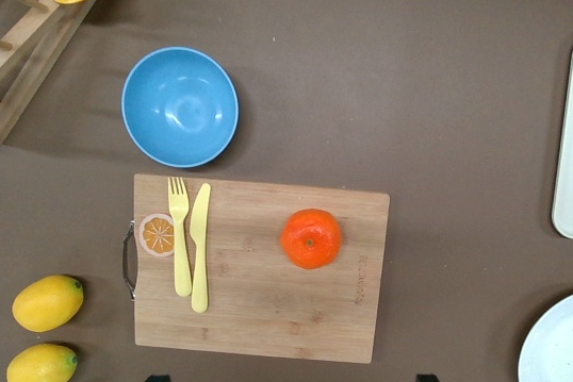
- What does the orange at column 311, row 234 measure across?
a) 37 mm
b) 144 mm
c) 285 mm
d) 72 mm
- d
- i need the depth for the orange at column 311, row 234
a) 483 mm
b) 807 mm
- a
